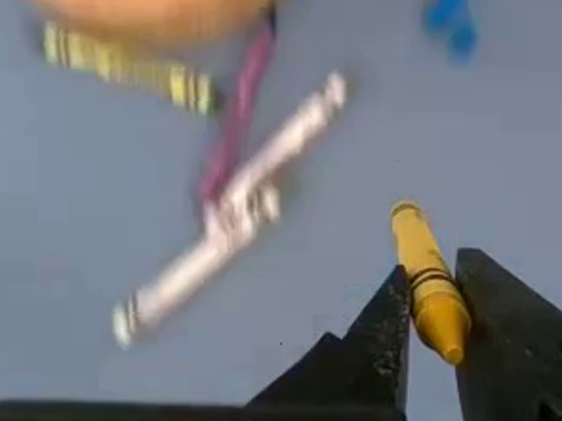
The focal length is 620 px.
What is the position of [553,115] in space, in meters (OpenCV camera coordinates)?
(0.114, -0.040, 0.244)

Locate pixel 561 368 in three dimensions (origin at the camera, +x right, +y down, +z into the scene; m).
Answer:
(0.030, 0.017, 0.063)

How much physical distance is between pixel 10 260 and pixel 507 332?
0.231 meters

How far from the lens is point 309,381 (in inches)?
2.48

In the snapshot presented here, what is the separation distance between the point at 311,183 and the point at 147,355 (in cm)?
9.1

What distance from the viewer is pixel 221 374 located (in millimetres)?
241

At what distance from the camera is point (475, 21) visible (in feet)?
0.837

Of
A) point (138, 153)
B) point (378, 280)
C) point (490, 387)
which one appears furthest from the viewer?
point (138, 153)

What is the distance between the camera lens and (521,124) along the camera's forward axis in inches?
9.65

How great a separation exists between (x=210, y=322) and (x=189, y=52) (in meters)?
0.115

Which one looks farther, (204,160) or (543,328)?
(204,160)

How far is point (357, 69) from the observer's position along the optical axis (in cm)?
25.9

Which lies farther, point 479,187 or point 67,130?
point 67,130

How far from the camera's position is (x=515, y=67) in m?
0.250

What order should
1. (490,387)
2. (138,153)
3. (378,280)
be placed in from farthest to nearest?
(138,153) → (378,280) → (490,387)

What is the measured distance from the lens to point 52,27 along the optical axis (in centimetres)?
27.8

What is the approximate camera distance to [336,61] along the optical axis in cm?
26.1

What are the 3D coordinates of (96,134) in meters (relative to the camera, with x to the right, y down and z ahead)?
(-0.076, -0.032, 0.267)

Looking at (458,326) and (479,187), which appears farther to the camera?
(479,187)

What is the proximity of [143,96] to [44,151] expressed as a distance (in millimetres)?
47

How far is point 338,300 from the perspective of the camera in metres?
0.241

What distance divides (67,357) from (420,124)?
166 mm

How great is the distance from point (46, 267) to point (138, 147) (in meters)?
0.059
